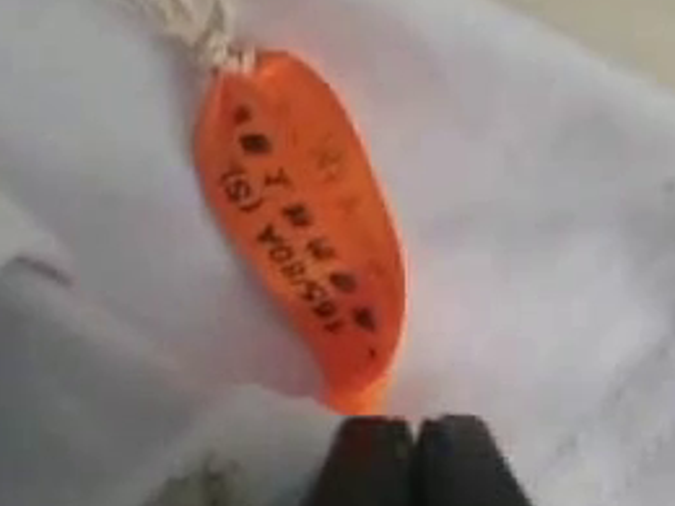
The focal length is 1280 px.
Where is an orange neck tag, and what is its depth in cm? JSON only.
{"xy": [284, 167], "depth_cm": 15.1}
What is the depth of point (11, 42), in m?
0.153
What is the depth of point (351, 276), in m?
0.150
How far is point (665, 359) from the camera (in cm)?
15.4
